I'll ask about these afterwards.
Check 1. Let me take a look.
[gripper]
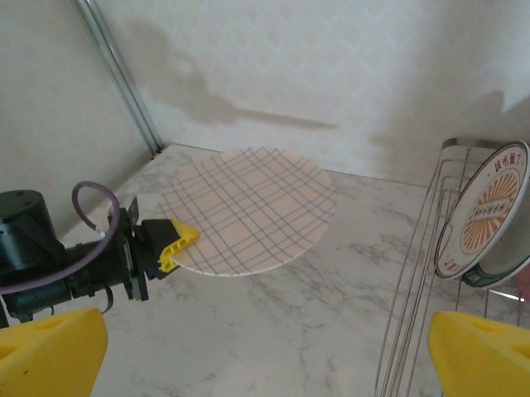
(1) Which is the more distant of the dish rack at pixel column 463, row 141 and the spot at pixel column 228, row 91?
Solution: spot at pixel column 228, row 91
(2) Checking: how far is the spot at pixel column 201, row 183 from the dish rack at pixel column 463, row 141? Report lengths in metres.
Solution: 0.398
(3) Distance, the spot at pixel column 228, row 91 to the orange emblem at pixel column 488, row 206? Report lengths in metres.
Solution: 0.487
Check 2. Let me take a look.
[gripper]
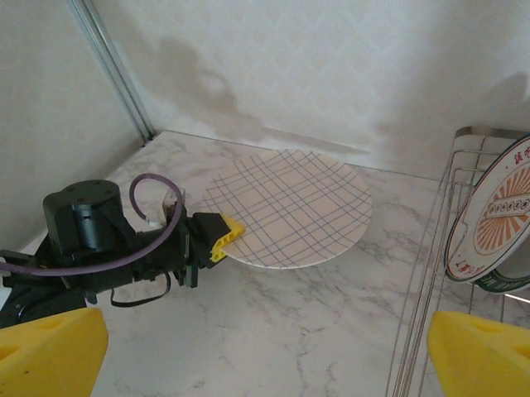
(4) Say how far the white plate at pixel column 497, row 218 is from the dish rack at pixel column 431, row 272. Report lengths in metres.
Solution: 0.105
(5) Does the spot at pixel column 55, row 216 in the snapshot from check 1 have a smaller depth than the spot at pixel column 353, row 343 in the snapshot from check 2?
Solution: no
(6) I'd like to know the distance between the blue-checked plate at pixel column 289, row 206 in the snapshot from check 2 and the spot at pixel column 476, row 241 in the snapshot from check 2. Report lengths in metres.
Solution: 0.254
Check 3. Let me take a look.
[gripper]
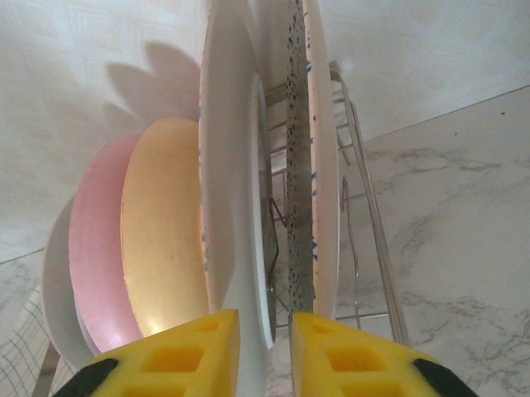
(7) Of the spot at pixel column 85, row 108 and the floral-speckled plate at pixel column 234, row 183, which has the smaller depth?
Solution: floral-speckled plate at pixel column 234, row 183
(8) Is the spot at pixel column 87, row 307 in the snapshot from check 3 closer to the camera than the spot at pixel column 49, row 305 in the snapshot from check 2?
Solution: yes
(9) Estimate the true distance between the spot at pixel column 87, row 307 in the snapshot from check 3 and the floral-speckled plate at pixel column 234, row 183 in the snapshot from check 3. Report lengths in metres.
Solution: 0.133
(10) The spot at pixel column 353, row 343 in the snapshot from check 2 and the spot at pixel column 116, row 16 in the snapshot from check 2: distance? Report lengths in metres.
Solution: 0.720
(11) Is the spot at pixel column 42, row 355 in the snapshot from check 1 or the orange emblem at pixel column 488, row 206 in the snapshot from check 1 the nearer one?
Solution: spot at pixel column 42, row 355 in the snapshot from check 1
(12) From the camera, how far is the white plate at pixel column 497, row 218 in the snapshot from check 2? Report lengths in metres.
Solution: 0.354
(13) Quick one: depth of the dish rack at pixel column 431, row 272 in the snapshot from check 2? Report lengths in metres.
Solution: 0.418
